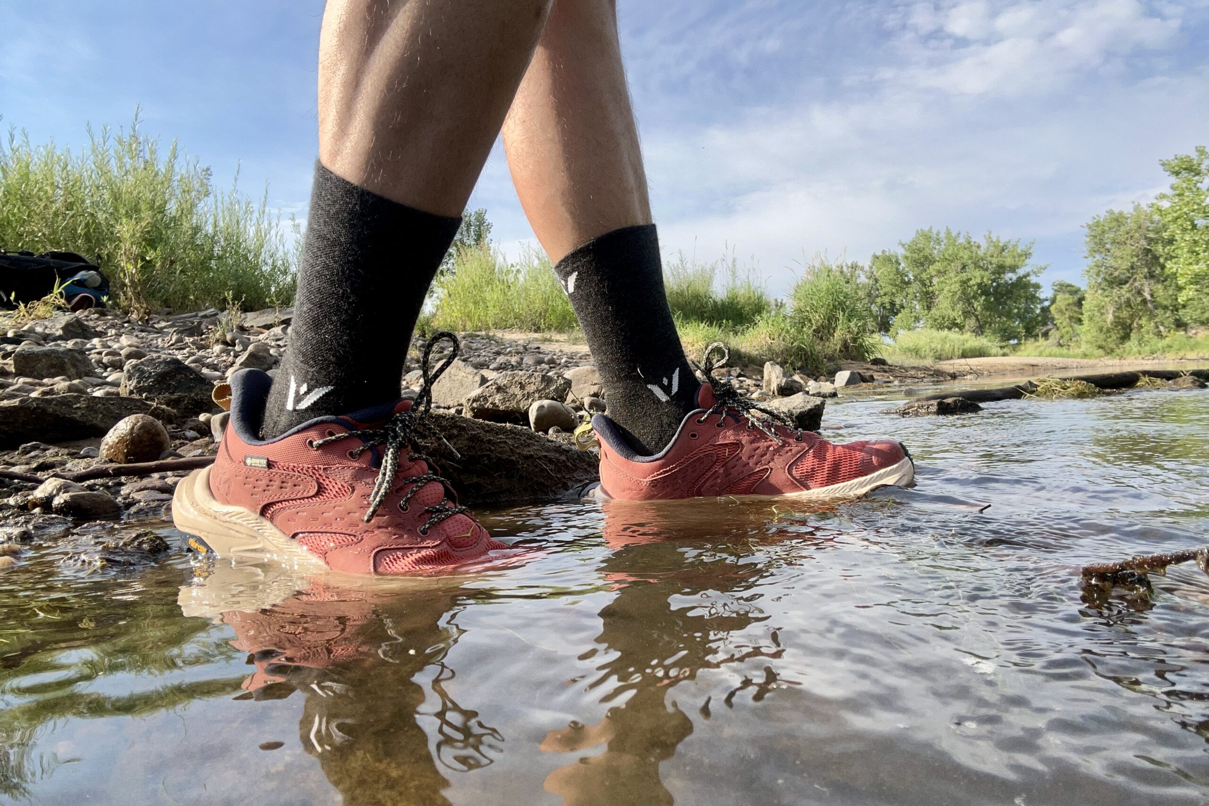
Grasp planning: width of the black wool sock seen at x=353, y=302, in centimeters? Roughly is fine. ~8 centimeters
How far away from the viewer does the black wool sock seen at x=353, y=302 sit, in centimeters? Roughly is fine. ~57 centimeters
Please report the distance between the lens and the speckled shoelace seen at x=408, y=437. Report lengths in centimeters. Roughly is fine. ~61 centimeters
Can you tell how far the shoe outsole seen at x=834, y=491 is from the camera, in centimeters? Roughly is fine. ~75 centimeters
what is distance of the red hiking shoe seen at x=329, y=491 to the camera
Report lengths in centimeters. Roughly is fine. ~59 centimeters
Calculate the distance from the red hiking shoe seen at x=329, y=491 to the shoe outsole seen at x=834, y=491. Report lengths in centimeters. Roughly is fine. ~42 centimeters
